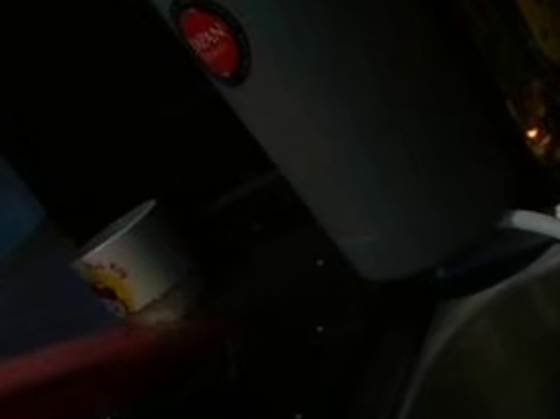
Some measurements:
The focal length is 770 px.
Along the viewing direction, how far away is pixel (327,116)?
0.388 m
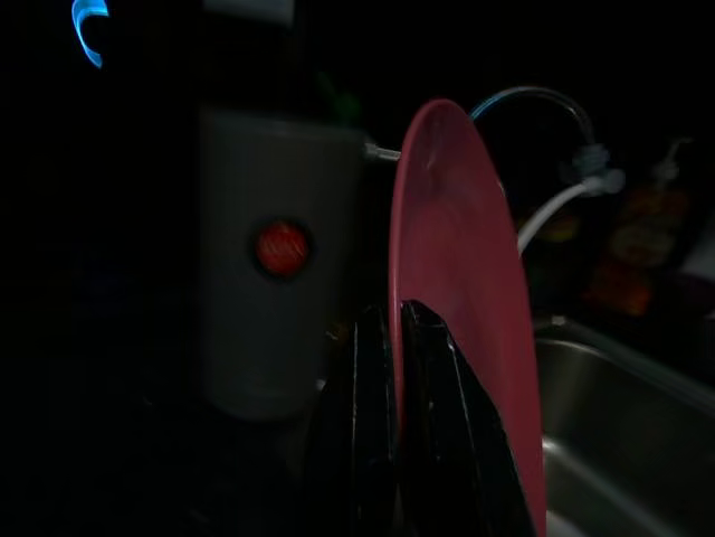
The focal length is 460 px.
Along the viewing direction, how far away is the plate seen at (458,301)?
0.203 m
